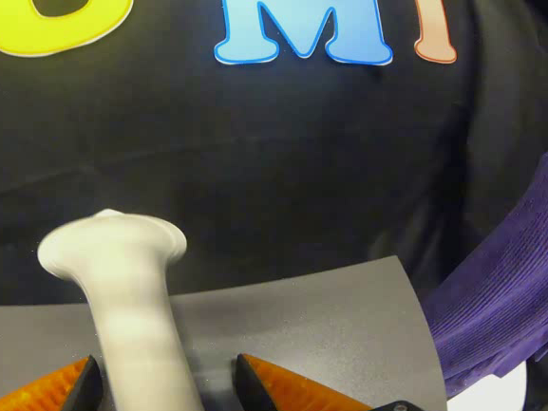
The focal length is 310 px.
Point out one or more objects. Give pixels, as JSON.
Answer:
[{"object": "white garment steamer", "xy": [126, 296]}, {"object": "purple ribbed garment", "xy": [535, 258]}]

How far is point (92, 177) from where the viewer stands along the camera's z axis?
52.5cm

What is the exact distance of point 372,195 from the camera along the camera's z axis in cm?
81.8

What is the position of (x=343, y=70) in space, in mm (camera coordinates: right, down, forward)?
(166, -310, 578)

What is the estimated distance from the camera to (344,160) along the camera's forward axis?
72.1 centimetres

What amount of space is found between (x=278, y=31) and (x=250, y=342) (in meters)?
0.551

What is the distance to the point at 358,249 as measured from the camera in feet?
2.877

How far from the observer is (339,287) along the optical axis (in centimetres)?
20.1

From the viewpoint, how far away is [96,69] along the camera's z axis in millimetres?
410

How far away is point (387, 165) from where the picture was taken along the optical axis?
0.777m

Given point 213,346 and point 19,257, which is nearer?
point 213,346

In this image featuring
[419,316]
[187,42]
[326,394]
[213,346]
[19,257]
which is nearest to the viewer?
[326,394]

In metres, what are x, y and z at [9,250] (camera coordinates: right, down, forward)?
(-0.566, 0.105, 0.489)

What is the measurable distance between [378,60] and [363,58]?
0.043 meters

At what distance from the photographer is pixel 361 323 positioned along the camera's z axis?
7.20 inches

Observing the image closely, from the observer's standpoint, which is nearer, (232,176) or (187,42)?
(187,42)

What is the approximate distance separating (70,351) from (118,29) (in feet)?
1.674

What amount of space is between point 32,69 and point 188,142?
328 millimetres
